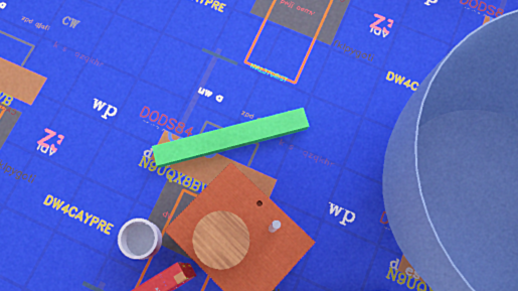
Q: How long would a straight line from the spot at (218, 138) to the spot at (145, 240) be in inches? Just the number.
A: 4.3
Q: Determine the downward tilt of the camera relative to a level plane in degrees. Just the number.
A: 75
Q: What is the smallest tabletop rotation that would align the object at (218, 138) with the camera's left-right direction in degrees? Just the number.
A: 16
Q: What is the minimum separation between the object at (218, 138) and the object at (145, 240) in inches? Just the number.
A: 1.9
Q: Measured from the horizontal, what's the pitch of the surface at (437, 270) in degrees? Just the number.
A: 88
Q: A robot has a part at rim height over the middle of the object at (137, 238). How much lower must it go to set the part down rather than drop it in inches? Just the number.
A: 0.9
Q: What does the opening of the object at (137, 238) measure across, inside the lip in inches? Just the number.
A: 1.1
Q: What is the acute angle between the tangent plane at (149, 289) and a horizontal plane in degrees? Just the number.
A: 0
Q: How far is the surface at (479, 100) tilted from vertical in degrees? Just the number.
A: 28
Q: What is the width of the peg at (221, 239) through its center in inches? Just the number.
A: 1.5
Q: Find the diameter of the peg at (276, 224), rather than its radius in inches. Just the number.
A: 0.2
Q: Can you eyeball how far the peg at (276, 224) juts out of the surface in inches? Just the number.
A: 1.5
